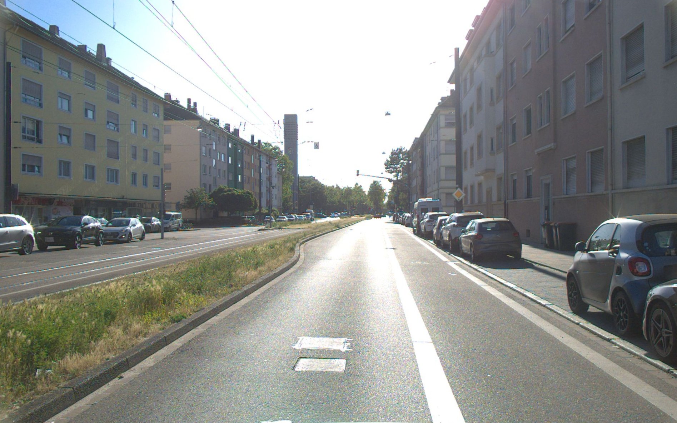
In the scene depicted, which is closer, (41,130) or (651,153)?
(651,153)

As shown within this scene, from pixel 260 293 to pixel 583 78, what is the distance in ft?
53.3

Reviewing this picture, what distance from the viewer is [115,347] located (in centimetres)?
600

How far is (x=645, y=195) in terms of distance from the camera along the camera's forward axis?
16700mm

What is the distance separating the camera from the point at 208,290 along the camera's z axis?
10.1 metres

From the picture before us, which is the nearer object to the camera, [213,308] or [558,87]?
[213,308]

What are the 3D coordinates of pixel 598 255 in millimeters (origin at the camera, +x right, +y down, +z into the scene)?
(3916, 633, 8664)

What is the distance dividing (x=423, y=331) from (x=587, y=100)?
54.5 ft

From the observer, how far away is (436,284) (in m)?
13.4

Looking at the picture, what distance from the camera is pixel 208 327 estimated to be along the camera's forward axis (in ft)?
25.4

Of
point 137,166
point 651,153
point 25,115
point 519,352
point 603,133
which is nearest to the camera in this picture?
point 519,352

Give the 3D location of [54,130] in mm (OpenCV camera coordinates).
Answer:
(-23967, -6464, 48788)

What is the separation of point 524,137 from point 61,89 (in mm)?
39606

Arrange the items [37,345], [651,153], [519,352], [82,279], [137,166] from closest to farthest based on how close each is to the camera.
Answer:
1. [37,345]
2. [519,352]
3. [82,279]
4. [651,153]
5. [137,166]

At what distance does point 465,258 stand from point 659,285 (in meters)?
15.1

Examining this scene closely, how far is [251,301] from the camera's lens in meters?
10.0

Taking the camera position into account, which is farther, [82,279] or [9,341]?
[82,279]

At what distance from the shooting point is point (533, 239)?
2882cm

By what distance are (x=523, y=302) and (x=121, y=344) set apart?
744cm

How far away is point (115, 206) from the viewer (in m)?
59.7

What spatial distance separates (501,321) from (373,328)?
2250mm

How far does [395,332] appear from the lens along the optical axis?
25.1ft

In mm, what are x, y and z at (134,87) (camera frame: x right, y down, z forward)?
(-22774, -13223, 64630)
